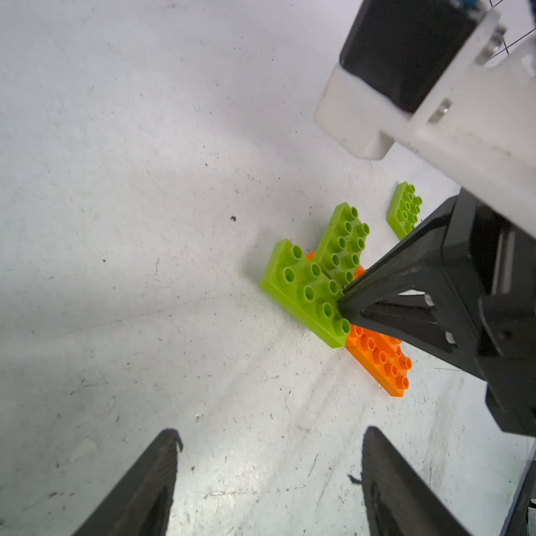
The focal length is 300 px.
### Relative to the green brick located at (x=402, y=216), does the lime-green studded plastic brick located at (x=295, y=282) belong to the background or the foreground of the shot?
Options: the foreground | the background
the foreground

### A laser rangefinder at the camera fires one pulse that strikes both the lime-green studded plastic brick located at (x=295, y=282) and the green brick located at (x=402, y=216). Does the reflection off the lime-green studded plastic brick located at (x=295, y=282) come back later?
Options: no | yes
no

### Which way does the lime-green studded plastic brick located at (x=295, y=282) slide in the picture if it's pulled away from the green brick located at (x=402, y=216), right or left?
Options: left | right
left

### If the lime-green studded plastic brick located at (x=295, y=282) slid into the green brick located at (x=402, y=216), which way would the green brick located at (x=402, y=216) get knocked from the camera's view, left or right?
Options: right | left
right

